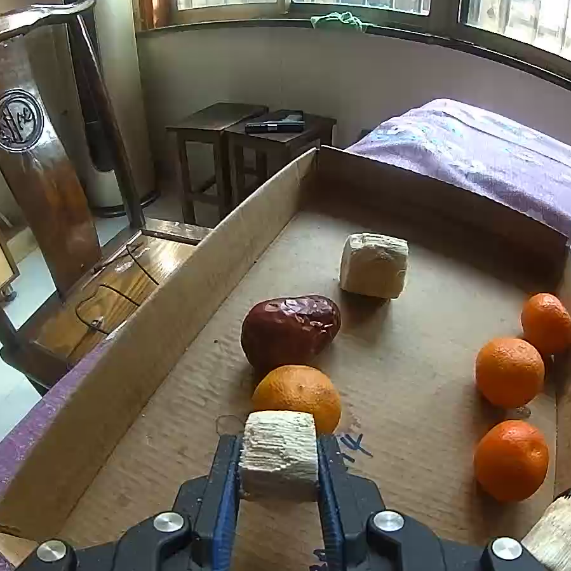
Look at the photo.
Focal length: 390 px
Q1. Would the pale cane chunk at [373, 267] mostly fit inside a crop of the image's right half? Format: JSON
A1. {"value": "yes"}

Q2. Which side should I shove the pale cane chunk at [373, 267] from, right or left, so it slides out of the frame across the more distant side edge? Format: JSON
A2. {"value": "right"}

